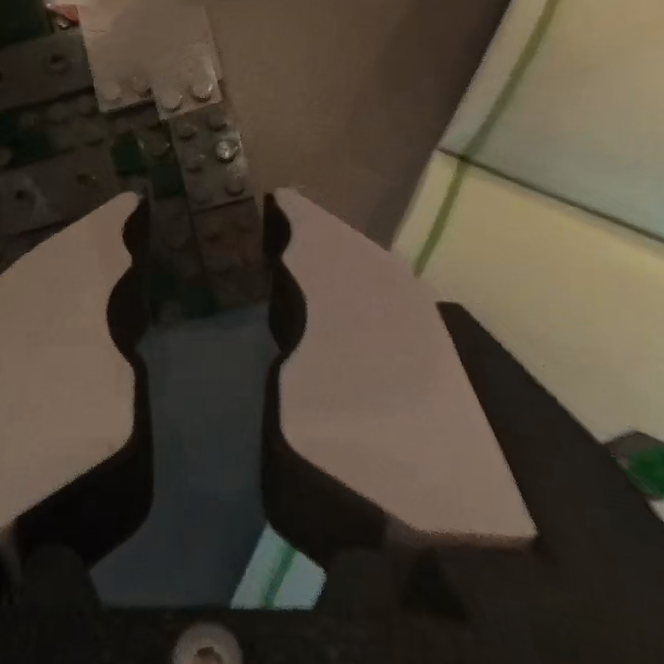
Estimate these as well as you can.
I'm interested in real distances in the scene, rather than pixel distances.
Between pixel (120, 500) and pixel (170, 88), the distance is 10.5 cm.
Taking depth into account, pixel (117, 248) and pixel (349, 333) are 4.3 cm apart.
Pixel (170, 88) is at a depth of 13.7 cm.
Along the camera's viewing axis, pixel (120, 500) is 7.1 cm out.
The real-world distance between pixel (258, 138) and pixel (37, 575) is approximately 11.6 cm.
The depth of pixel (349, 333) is 9.2 cm.
